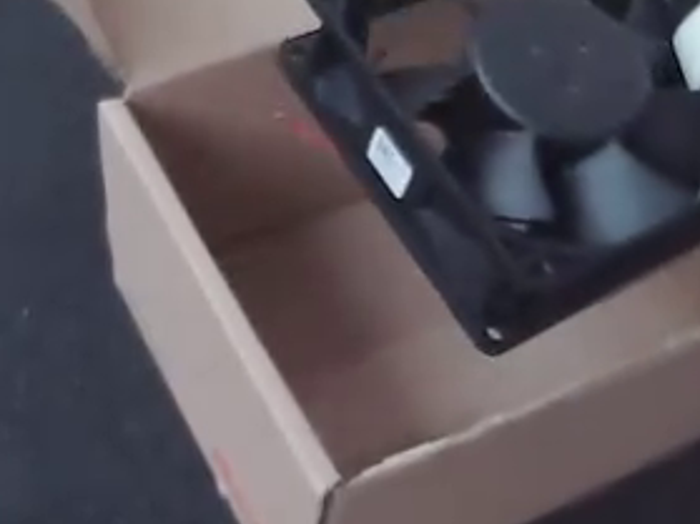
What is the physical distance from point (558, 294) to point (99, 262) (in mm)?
190

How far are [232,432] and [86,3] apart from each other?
118 mm

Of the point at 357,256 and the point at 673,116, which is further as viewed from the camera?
the point at 357,256

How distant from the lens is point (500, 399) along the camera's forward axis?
417 mm

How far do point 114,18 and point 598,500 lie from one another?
7.78 inches

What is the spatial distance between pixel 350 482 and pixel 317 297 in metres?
0.135

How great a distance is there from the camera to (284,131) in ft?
1.318

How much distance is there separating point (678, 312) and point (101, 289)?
0.596ft

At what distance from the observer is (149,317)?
40.1 cm

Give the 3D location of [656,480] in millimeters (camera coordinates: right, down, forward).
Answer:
(94, 65, 410)

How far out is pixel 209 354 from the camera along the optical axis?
1.142 feet

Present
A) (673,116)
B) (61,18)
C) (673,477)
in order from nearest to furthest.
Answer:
(673,116) < (673,477) < (61,18)

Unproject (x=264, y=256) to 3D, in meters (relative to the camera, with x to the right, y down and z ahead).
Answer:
(-0.027, -0.002, 0.438)

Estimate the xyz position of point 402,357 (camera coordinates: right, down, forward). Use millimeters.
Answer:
(16, 29, 422)

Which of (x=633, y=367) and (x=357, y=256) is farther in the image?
(x=357, y=256)

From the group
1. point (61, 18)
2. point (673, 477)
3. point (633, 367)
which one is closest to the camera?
point (633, 367)

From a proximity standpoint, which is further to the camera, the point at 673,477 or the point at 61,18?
the point at 61,18

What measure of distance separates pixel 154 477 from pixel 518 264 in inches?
6.08

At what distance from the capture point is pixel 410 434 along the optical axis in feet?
1.334

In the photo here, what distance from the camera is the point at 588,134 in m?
0.290

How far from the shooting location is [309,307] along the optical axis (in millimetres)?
429

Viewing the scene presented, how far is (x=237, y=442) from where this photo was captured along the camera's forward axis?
356 millimetres

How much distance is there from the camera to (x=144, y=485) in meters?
0.392
